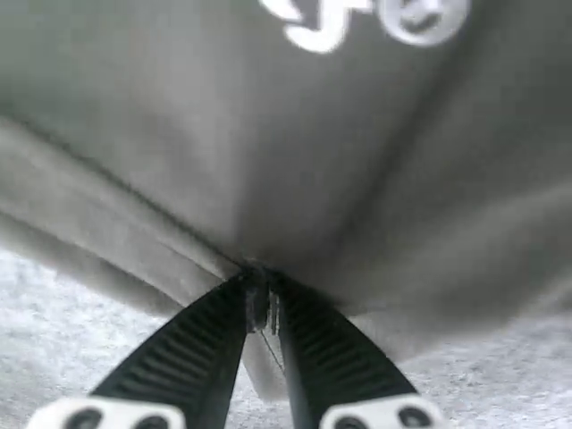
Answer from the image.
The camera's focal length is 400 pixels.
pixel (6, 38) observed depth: 3 inches
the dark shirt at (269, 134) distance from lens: 4 inches
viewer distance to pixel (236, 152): 4 inches
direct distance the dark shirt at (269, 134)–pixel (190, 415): 3 inches
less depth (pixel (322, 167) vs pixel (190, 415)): pixel (190, 415)
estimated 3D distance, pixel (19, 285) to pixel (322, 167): 5 inches
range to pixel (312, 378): 3 inches
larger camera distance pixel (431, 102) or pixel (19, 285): pixel (19, 285)
